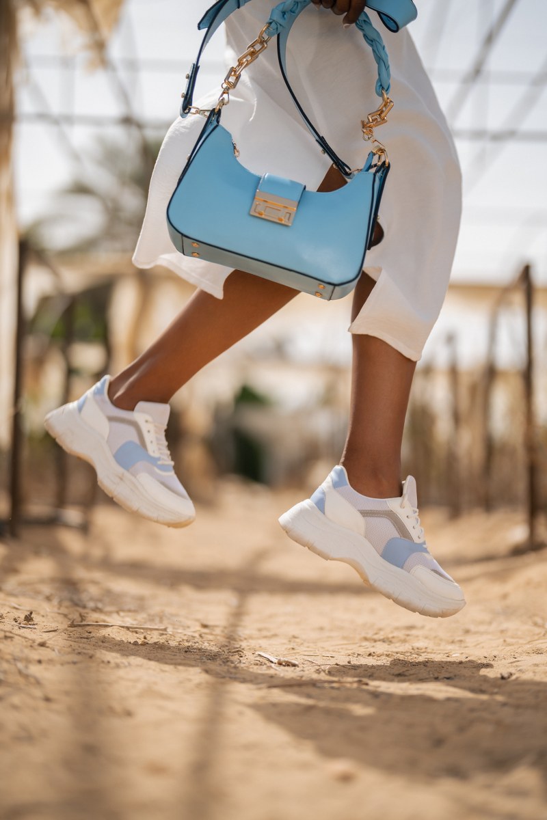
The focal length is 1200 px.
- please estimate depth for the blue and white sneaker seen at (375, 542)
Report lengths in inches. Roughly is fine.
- Depth: 62 in.
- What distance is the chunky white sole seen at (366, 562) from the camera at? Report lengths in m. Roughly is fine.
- 1.57 m or so.
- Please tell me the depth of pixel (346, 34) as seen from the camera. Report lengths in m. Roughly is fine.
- Roughly 1.62 m.
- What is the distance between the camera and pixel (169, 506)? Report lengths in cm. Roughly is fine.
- It's 164 cm away.
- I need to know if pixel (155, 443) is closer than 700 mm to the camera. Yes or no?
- No.
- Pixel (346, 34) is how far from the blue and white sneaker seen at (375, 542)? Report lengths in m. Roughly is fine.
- My estimate is 0.69 m.
